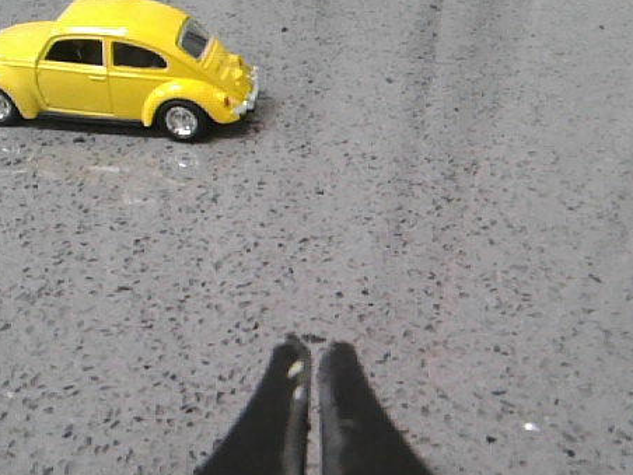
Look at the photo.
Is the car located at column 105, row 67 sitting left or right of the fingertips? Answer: Left.
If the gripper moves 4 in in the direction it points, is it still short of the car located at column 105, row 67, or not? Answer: Yep.
